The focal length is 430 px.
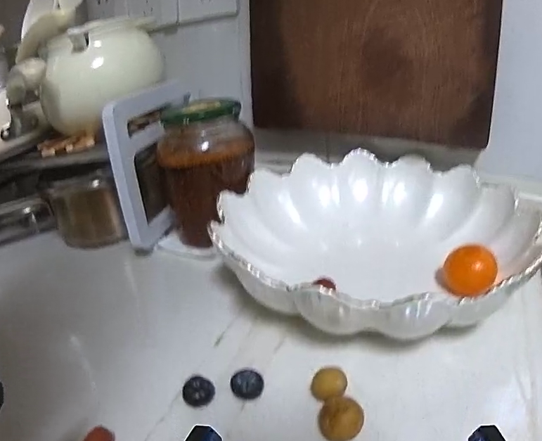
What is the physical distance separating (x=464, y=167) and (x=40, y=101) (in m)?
0.50

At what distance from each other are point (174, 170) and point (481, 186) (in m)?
0.31

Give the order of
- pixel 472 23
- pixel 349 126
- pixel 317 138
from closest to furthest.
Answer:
1. pixel 472 23
2. pixel 349 126
3. pixel 317 138

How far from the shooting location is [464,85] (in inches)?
15.47

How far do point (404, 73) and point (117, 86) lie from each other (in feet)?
1.00

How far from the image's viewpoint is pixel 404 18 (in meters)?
0.39

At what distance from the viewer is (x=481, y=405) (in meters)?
0.23

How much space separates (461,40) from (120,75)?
35.6 centimetres

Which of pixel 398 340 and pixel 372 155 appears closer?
pixel 398 340

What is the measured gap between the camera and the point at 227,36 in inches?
20.26

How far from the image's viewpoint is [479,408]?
0.761ft

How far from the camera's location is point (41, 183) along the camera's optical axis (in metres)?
0.48

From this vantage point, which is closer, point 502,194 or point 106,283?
point 502,194

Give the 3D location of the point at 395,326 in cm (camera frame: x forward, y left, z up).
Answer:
(25.7, -7.8, -6.6)

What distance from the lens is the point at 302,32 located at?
446 mm

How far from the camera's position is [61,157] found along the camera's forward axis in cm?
43.3

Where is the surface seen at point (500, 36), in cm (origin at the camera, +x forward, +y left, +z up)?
(38.2, -22.5, 20.7)

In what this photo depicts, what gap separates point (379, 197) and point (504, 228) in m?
0.15

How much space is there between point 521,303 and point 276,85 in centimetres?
34.6

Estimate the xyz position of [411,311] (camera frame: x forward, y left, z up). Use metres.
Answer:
(0.239, -0.082, -0.052)

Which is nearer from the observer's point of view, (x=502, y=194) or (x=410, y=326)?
(x=410, y=326)

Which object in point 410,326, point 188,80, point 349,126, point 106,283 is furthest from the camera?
point 188,80

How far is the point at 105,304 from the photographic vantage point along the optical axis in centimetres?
39.3
